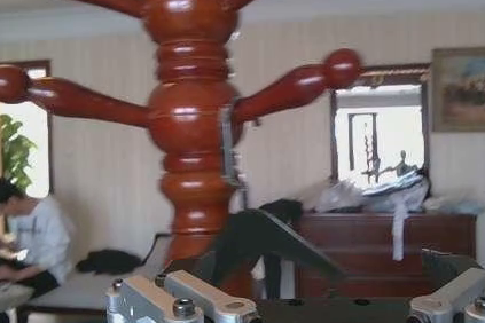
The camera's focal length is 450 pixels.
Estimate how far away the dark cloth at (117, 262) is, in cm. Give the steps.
Actual span ≈ 50.2 cm
Edge pixels: (78, 262), (141, 262)
Span in pixels = 141 - 78 = 63 px
Depth = focal length * actual span / span in pixels = 450 * 50.2 / 63 = 358.6 cm
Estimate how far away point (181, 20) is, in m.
0.359
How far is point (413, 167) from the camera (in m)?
3.311
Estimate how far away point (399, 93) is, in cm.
331.7
